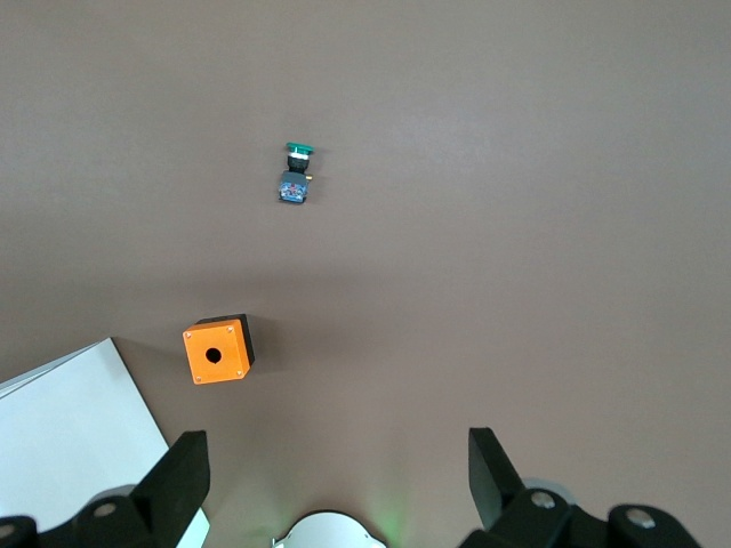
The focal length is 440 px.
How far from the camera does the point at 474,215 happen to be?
634 mm

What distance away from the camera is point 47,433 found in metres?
0.489

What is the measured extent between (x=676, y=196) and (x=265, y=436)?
0.712m

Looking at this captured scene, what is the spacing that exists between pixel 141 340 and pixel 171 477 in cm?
62.4

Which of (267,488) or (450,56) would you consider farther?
(267,488)

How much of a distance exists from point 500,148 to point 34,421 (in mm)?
661

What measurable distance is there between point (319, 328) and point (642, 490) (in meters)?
0.588

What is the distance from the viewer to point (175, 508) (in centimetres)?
12.4

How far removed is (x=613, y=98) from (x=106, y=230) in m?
0.743

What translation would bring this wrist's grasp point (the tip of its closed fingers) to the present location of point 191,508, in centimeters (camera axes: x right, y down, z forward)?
(-4.3, 1.1, -3.1)

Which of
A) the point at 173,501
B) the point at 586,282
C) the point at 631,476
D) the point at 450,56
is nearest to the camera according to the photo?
the point at 173,501

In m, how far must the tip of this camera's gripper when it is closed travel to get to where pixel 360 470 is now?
0.603

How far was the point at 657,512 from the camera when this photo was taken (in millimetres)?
97

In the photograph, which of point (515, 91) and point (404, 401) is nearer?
point (515, 91)

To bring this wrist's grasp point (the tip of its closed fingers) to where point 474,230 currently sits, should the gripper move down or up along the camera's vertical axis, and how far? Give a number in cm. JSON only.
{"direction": "up", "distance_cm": 12.6}

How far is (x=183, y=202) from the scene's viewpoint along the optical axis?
63.4cm

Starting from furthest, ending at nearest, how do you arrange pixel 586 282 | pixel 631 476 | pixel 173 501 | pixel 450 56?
1. pixel 631 476
2. pixel 586 282
3. pixel 450 56
4. pixel 173 501

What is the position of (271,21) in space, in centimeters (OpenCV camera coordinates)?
(-13.0, -34.2, 58.9)

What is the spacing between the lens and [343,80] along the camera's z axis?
0.602 metres

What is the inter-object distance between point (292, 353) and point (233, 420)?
14.9cm

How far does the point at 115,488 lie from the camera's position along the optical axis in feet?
1.785

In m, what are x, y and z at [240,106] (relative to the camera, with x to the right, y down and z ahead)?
(-0.177, -0.234, 0.609)

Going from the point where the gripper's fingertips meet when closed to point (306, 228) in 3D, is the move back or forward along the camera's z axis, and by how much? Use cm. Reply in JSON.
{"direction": "forward", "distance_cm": 47.6}

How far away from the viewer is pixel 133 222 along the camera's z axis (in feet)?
2.098

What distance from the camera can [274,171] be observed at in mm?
625

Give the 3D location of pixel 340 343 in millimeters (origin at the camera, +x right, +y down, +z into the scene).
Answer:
(-41, 102, 671)

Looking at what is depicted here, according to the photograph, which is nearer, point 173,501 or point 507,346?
point 173,501
